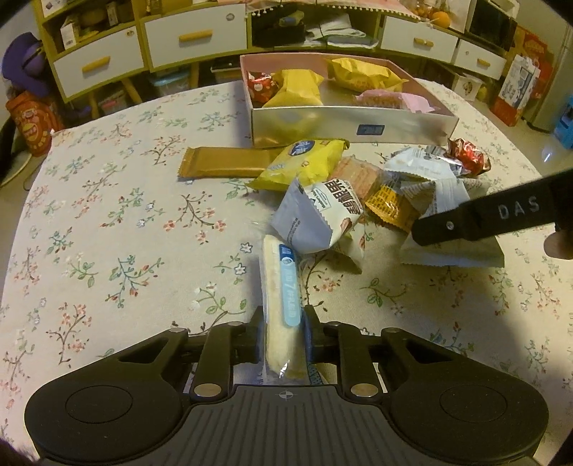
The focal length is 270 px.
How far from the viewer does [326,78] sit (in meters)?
0.370

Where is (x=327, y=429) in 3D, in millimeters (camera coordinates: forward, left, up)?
(48, -9, -39)

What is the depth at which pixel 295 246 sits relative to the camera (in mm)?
153

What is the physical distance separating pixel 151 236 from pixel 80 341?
0.108 metres

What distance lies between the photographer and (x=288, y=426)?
4.9 cm

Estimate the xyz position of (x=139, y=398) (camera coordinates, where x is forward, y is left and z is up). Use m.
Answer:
(0.051, 0.037, -0.037)

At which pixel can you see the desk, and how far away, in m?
(107, 233), 0.207 m

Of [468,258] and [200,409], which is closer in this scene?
[200,409]

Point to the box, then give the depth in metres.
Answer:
[354, 123], 0.250 metres

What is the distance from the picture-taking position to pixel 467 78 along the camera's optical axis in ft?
3.334

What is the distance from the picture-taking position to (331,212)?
14.5cm

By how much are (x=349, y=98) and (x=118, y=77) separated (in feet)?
3.055

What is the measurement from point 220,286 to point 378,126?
225 mm

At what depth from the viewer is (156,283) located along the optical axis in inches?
7.24

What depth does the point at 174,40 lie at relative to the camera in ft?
2.233

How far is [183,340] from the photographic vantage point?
8.9 cm

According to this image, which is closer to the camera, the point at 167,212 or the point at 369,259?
the point at 369,259

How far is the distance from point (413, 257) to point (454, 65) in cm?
146.1

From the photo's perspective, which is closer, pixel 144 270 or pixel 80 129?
pixel 144 270
